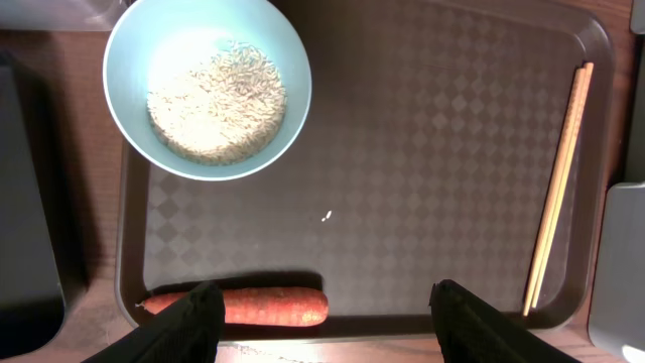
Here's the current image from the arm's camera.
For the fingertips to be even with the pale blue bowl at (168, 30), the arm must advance 0.165 meters.
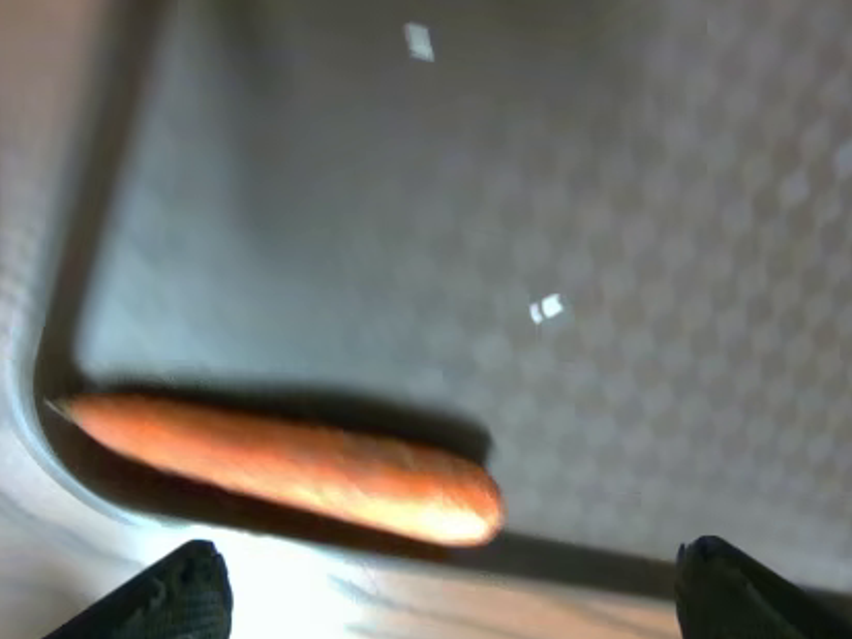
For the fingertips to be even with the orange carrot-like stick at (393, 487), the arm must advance 0.093 meters.
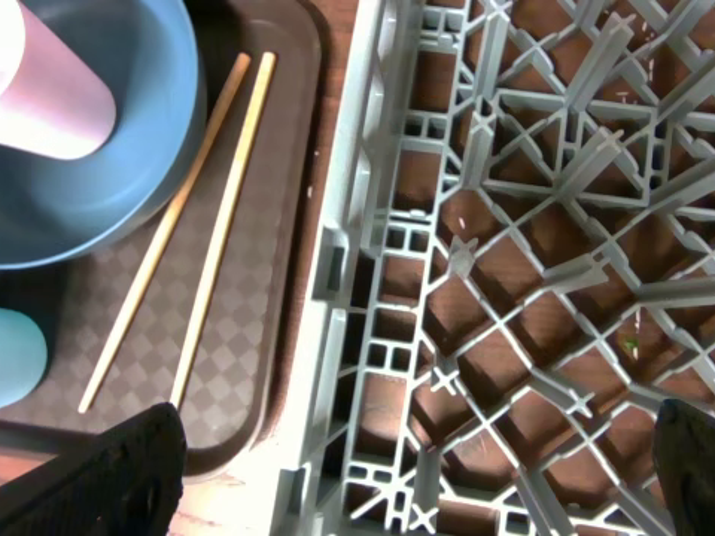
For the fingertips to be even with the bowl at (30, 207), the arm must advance 0.218 meters.
